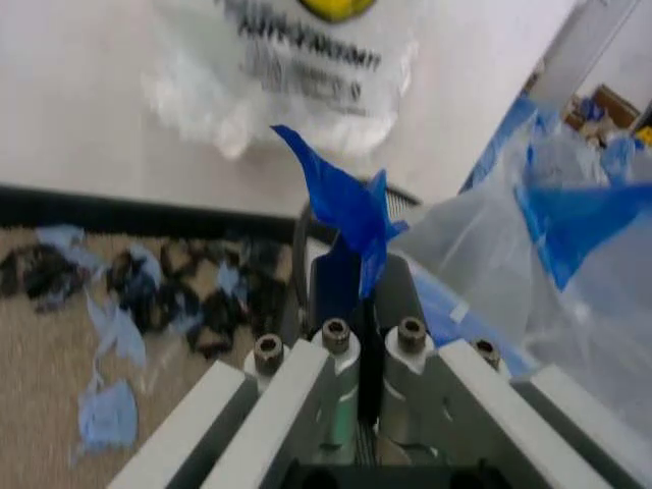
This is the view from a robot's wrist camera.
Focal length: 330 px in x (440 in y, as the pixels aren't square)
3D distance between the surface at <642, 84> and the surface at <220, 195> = 467.3 cm
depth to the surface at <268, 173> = 53.8 cm
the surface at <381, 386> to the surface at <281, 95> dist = 35.0 cm
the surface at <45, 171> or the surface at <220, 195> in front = The surface at <45, 171>
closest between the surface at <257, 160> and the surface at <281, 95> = The surface at <281, 95>
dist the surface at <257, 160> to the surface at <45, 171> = 26.8 cm
